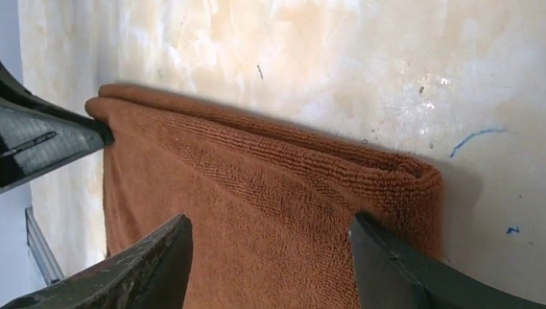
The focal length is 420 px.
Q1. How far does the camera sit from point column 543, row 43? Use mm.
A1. The distance from the camera to point column 543, row 43 is 103 mm.

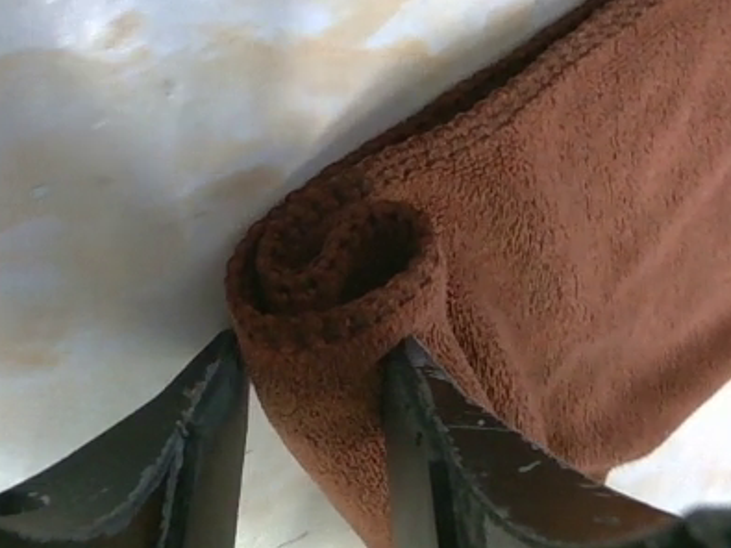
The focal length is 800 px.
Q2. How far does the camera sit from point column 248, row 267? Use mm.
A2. The distance from the camera to point column 248, row 267 is 138 mm.

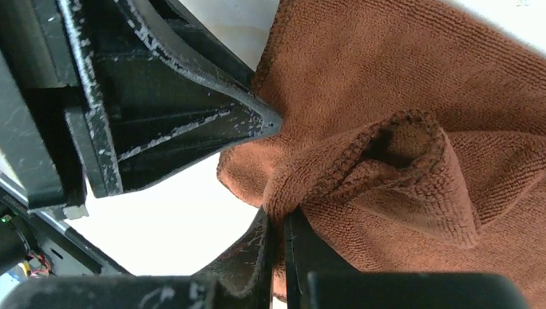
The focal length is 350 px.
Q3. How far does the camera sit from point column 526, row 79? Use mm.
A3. The distance from the camera to point column 526, row 79 is 130 mm.

